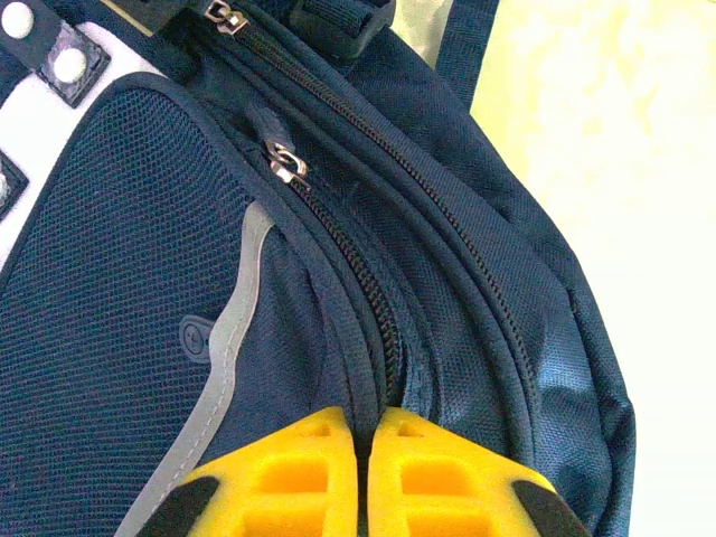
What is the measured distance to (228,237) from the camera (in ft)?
0.402

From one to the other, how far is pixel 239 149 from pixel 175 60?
0.210 feet

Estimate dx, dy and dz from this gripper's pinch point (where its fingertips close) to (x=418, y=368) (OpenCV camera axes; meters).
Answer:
(0.012, -0.007, 0.003)

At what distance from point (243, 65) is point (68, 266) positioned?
0.090 m

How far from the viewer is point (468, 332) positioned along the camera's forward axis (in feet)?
0.363

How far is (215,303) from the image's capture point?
0.126 meters

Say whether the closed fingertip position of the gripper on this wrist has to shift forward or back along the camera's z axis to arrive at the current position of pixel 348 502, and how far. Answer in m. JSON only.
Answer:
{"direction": "back", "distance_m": 0.036}

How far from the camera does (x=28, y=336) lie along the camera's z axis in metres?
0.156

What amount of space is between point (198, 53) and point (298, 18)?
0.134 ft

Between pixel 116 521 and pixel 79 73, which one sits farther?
pixel 79 73

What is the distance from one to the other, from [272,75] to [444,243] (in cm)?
7.4

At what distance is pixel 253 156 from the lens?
111mm

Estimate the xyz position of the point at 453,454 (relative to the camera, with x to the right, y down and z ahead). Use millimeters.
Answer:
(15, 30, 71)

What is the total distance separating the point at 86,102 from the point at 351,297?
144 millimetres

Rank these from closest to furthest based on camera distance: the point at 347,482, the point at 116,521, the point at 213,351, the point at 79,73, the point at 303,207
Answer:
the point at 347,482
the point at 303,207
the point at 213,351
the point at 116,521
the point at 79,73

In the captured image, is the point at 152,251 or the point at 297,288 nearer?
the point at 297,288

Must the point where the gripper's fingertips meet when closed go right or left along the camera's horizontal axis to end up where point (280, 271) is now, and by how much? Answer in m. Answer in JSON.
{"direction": "left", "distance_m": 0.021}

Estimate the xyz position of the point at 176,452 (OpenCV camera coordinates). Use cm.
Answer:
(-5.5, 5.6, 13.2)

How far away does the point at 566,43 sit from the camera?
0.238 meters

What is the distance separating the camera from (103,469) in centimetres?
14.5

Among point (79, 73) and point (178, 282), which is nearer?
point (178, 282)

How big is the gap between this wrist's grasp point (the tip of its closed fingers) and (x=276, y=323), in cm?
3.2

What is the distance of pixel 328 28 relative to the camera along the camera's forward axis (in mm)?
164

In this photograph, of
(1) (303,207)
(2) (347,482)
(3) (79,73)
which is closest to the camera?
(2) (347,482)

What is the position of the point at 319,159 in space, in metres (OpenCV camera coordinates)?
(-0.011, -0.031, 0.126)

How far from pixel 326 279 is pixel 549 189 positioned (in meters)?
0.184

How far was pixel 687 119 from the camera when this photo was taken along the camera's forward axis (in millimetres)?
226
